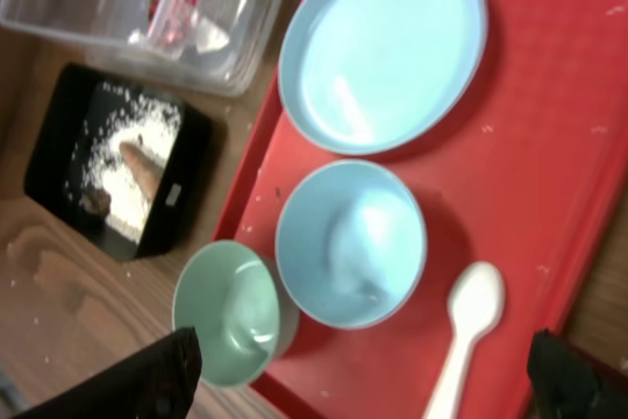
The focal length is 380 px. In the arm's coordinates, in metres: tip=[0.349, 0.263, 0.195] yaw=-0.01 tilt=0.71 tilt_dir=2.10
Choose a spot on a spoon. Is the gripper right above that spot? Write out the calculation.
Spoon: pixel (468, 326)
Spot straight below the gripper: (471, 299)
Offset right in the image: about -0.003 m
Offset up in the image: about -0.019 m
Image right, in the arm's axes = (cos(yaw), sin(yaw)) = (cos(-0.01), sin(-0.01)) = (1.000, -0.010)
Image up, in the arm's axes = (-sin(yaw), cos(yaw)) = (0.010, 1.000)
Move = offset right * image right + offset up * image up = -0.003 * (1.000, -0.010) + (-0.019) * (0.010, 1.000) = (-0.003, -0.019) m
Goal = tip + move = (0.349, 0.263) + (-0.003, -0.019) = (0.346, 0.244) m
Distance to move = sqrt((-0.003)^2 + (-0.019)^2) = 0.019 m
Lined up (within 0.02 m)? 0.019 < 0.02, so yes
